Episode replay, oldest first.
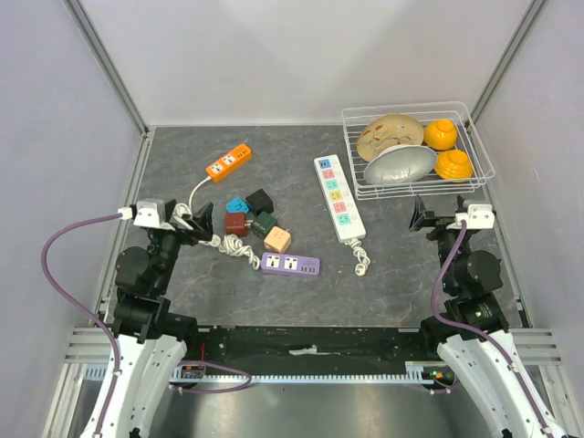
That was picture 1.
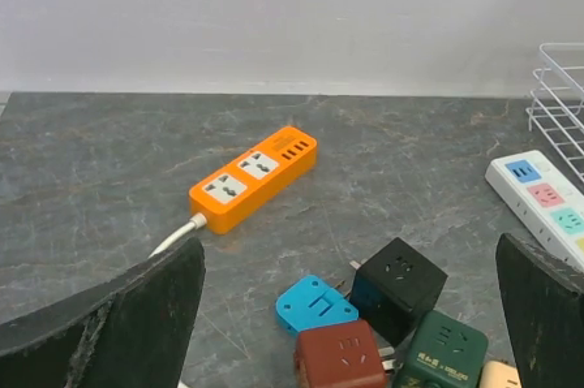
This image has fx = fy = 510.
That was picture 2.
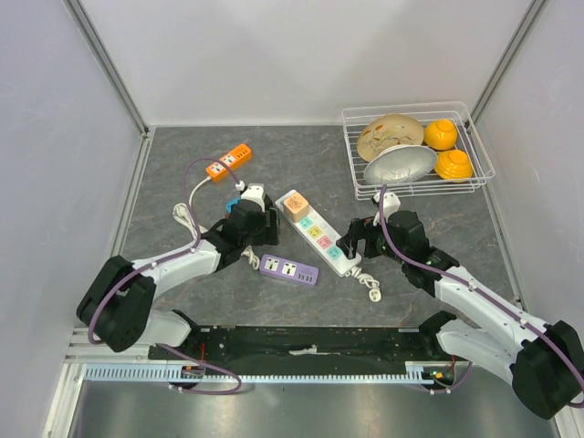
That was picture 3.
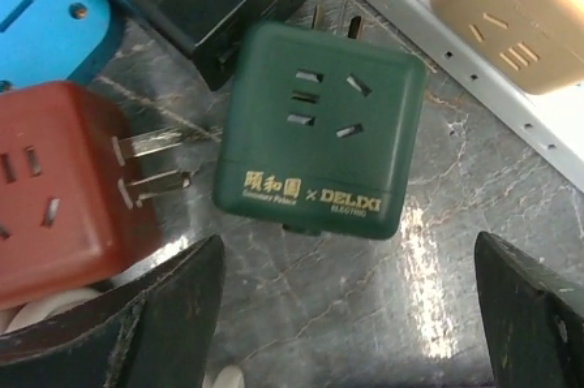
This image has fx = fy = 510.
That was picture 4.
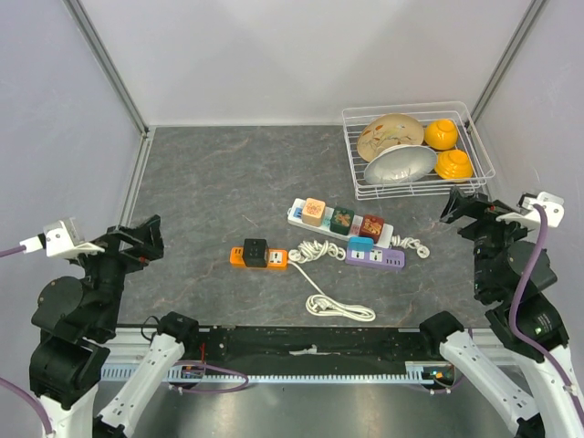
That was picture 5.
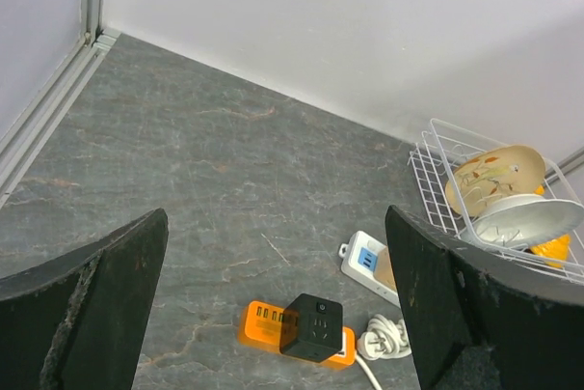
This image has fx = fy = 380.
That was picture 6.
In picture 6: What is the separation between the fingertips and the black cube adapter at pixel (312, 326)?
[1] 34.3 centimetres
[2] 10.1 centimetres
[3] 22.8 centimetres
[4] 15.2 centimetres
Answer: [1]
